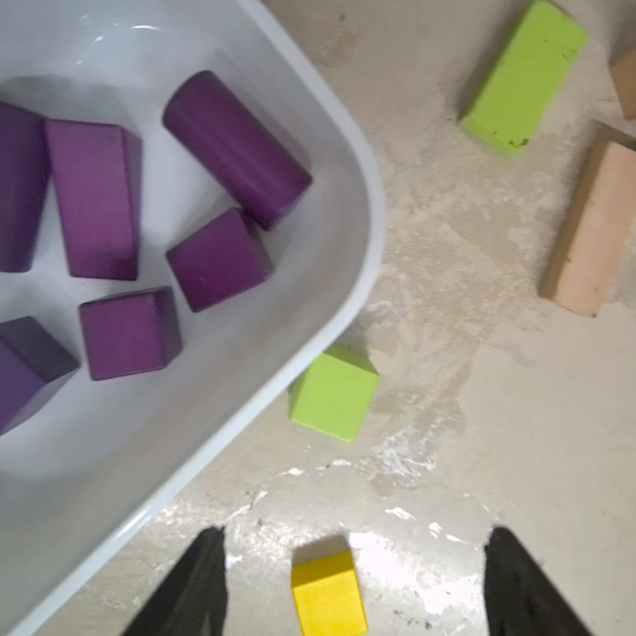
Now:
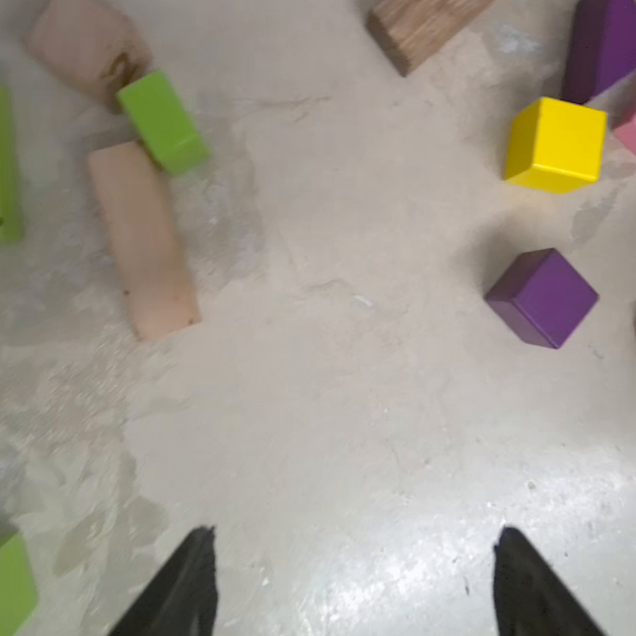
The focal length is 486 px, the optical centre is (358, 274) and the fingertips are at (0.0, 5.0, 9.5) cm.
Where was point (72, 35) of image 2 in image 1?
out of view
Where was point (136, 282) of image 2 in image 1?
[579, 258]
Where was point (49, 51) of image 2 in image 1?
out of view
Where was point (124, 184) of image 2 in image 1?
[622, 184]
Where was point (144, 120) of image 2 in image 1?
out of view
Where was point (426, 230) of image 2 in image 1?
out of view
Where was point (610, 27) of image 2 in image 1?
out of view
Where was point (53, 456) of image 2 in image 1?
[423, 326]
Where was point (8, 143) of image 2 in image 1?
[554, 86]
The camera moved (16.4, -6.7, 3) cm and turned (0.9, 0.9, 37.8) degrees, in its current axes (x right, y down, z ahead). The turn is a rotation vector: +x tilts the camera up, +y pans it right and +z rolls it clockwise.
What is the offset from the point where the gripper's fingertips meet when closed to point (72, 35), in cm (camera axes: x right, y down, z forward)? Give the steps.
Same point in image 1: out of view, so can't triangulate
Estimated depth ≈ 18.1 cm
Right of the camera ≈ -10.6 cm
Down from the camera ≈ -8.3 cm
From the fingertips = (right, down, depth) − fingertips = (-10.6, -8.3, 18.1) − (0.0, 5.0, 9.5) = (-10.6, -13.3, 8.6) cm
Is that point where the fingertips would close? no
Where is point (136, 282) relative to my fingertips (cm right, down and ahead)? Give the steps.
Same point in image 1: (579, 258)
Lens distortion: small
Without the rotation = (579, 258) rotated by (-0.9, -0.9, -37.8) degrees = (517, 137)
Disparity in x = 517 − 136 = 381 px
Pixels from centre = 517 − 358 = 159 px
Depth = (focal length × move right − pixels from centre × move ahead) / disparity = (486 × 16.4 − 159 × 3) / 381 = (7970.4 − 477) / 381 = 7493.4 / 381 = 19.7 cm
Right of the camera = (x − centre x) × depth / focal length = (136 − 358) × 19.7 / 486 = -9.0 cm
Down from the camera = (y − centre y) × depth / focal length = (282 − 274) × 19.7 / 486 = 0.3 cm
From the fingertips = (right, down, depth) − fingertips = (-9.0, 0.3, 19.7) − (0.0, 5.0, 9.5) = (-9.0, -4.7, 10.2) cm
Is that point where the fingertips would close? no
